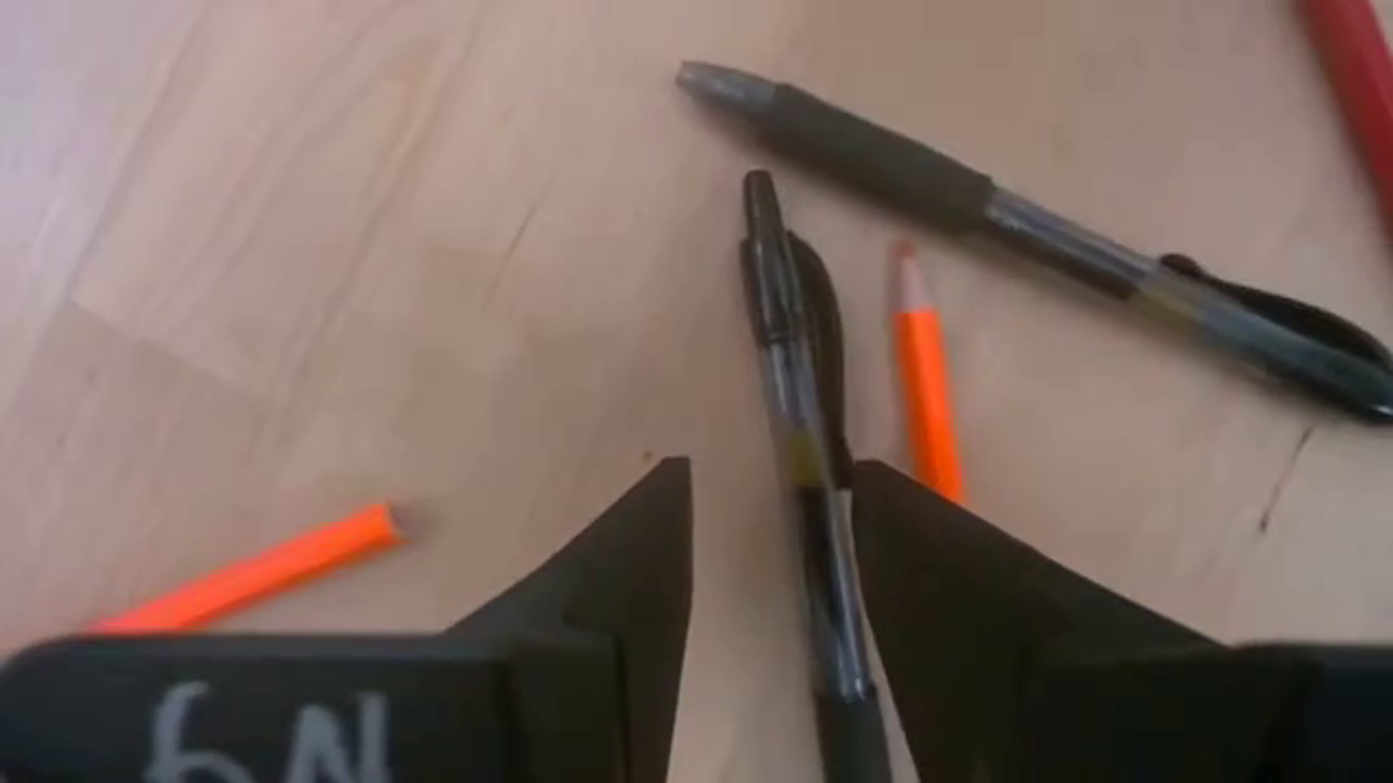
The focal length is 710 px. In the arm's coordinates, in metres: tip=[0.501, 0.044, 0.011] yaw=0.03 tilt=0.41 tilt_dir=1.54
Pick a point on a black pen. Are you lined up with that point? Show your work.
Black pen: pixel (791, 392)
Where the gripper would land: (754, 499)
Error right in the image ≈ 0.006 m
Error up in the image ≈ 0.018 m
Image right, in the arm's axes = (cos(yaw), sin(yaw)) = (cos(0.03), sin(0.03)) = (1.000, 0.030)
Image up, in the arm's axes = (-sin(yaw), cos(yaw)) = (-0.030, 1.000)
Move = error right × image right + error up × image up = 0.006 × (1.000, 0.030) + 0.018 × (-0.030, 1.000) = (0.005, 0.018) m
Goal = tip + move = (0.501, 0.044) + (0.005, 0.018) = (0.506, 0.062) m
Distance to move = √(0.005² + 0.018²) = 0.019 m
Lined up (within 0.02 m)? 0.019 < 0.02, so yes
